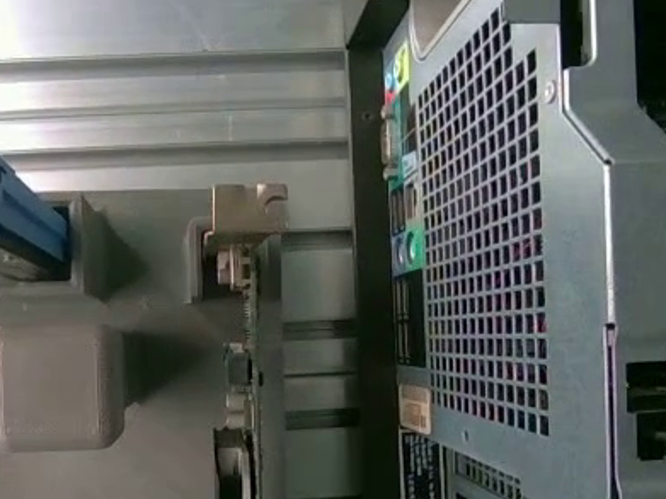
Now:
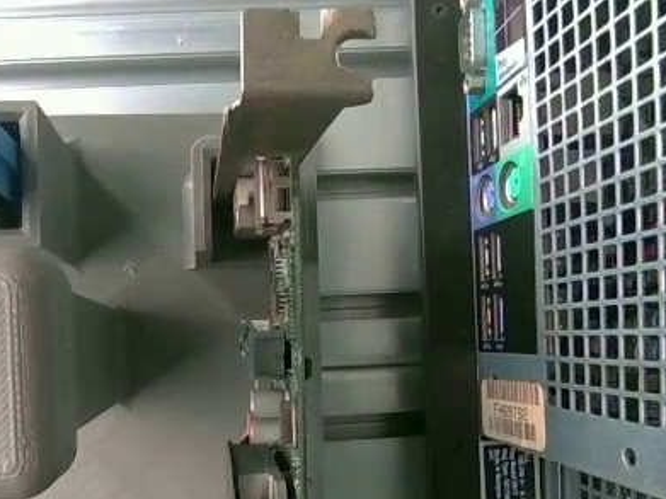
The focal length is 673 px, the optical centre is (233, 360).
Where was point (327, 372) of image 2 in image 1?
[290, 378]
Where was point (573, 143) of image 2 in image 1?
[444, 228]
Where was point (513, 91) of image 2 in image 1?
[412, 184]
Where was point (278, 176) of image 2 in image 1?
[242, 256]
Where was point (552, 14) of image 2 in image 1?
[431, 139]
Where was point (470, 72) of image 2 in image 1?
[388, 164]
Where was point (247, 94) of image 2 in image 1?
[216, 230]
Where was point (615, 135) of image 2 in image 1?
[458, 230]
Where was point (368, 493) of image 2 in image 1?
[320, 468]
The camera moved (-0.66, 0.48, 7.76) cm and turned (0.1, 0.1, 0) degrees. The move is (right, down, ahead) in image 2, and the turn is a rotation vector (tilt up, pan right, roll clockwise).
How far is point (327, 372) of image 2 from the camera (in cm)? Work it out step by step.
Same point in image 1: (290, 378)
Lens distortion: small
Without the rotation = (290, 378) rotated by (-0.1, -0.1, 0) degrees = (289, 379)
Shift in x = 289 - 327 = -38 px
Pixels from centre = 289 - 233 = 56 px
Depth = (focal length * move right - pixels from centre * move ahead) / shift = (673 * (-0.66) - 56 * 7.76) / (-38) = (-444.18 - 434.56) / (-38) = -878.74 / (-38) = 23.1 cm
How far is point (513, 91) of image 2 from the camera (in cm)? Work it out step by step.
Same point in image 1: (412, 184)
Lens distortion: small
Without the rotation = (412, 184) rotated by (-0.1, -0.1, 0) degrees = (411, 185)
Shift in x = 411 - 513 = -102 px
Pixels from centre = 411 - 233 = 178 px
Depth = (focal length * move right - pixels from centre * move ahead) / shift = (673 * (-0.66) - 178 * 7.76) / (-102) = (-444.18 - 1381.28) / (-102) = -1825.46 / (-102) = 17.9 cm
